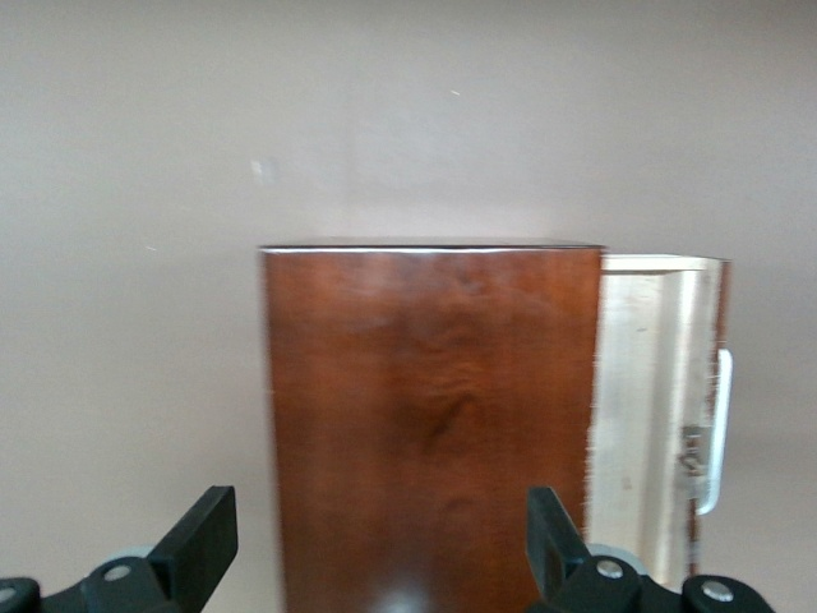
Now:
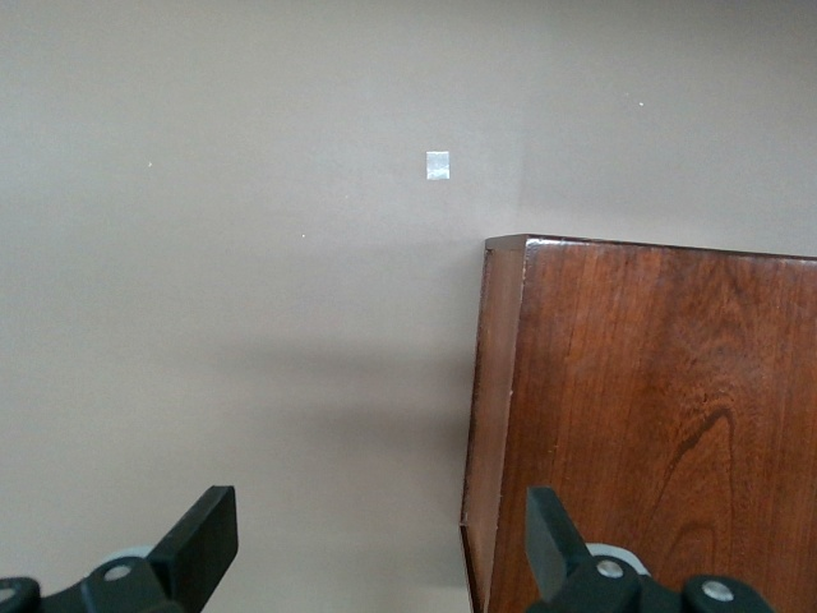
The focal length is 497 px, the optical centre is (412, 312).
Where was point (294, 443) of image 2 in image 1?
[170, 440]
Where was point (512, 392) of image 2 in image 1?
[272, 391]
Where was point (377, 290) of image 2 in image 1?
[226, 294]
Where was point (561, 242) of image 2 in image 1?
[291, 251]
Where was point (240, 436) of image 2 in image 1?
[121, 436]
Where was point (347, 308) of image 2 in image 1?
[201, 312]
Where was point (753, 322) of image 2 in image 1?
[485, 311]
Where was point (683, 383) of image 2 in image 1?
[426, 373]
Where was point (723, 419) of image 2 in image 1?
[468, 403]
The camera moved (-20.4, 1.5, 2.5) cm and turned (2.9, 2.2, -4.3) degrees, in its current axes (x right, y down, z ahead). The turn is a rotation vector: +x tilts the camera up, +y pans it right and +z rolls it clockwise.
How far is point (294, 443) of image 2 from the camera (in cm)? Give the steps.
In image 1: (170, 440)
Lens distortion: small
Without the rotation = (170, 440) rotated by (-2.9, -2.2, 4.3) degrees = (132, 450)
Parallax in x = 132 - 294 = -162 px
Pixels from centre = 132 - 412 = -280 px
Depth = (focal length * move right - pixels from centre * move ahead) / parallax = (497 * (-20.4) - (-280) * 2.5) / (-162) = (-10138.8 - (-700)) / (-162) = -9438.8 / (-162) = 58.3 cm
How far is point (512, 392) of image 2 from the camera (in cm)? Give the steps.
In image 1: (272, 391)
Lens distortion: small
Without the rotation = (272, 391) rotated by (-2.9, -2.2, 4.3) degrees = (243, 406)
Parallax in x = 243 - 512 = -269 px
Pixels from centre = 243 - 412 = -169 px
Depth = (focal length * move right - pixels from centre * move ahead) / parallax = (497 * (-20.4) - (-169) * 2.5) / (-269) = (-10138.8 - (-422.5)) / (-269) = -9716.3 / (-269) = 36.1 cm
